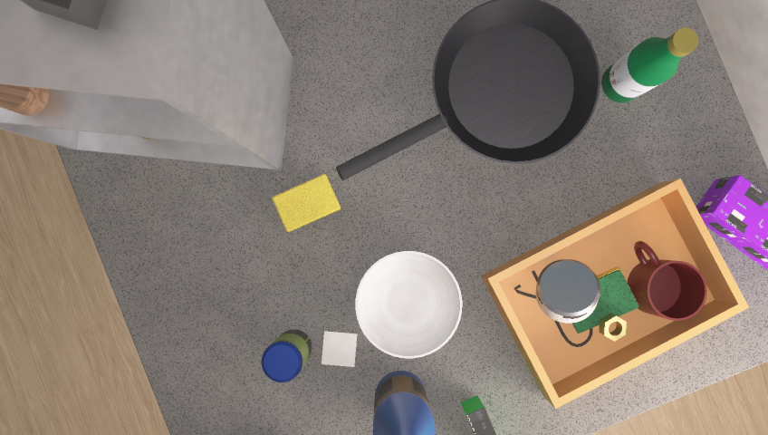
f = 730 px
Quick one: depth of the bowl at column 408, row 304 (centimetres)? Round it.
Somewhere near 107 cm.
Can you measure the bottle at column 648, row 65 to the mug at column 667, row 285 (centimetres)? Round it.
34 cm
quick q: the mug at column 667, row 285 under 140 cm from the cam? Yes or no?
Yes.
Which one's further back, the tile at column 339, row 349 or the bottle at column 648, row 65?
The tile is more distant.
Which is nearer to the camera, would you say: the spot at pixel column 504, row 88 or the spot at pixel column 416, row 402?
The spot at pixel column 416, row 402 is in front.
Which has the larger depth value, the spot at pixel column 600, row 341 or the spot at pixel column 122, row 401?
That's the spot at pixel column 122, row 401.
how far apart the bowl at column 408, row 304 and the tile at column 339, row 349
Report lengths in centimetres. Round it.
I'd say 12 cm.
